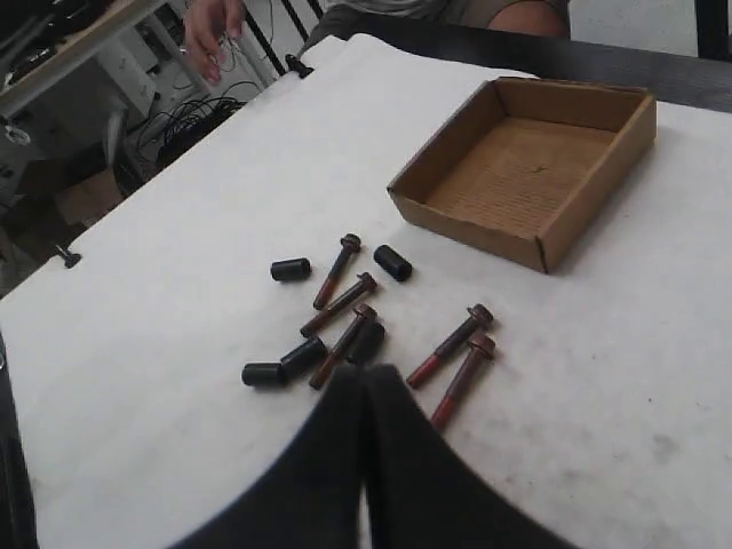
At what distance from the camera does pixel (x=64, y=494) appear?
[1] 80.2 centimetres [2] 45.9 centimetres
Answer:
2
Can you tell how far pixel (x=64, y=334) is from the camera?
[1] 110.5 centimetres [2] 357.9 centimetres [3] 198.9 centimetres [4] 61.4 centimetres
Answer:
4
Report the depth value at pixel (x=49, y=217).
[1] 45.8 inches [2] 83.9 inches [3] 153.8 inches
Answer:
2
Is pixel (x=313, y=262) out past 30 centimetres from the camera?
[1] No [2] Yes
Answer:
2
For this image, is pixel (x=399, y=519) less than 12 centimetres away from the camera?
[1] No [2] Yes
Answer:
2
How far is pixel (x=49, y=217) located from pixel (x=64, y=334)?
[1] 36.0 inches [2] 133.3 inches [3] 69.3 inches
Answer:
3
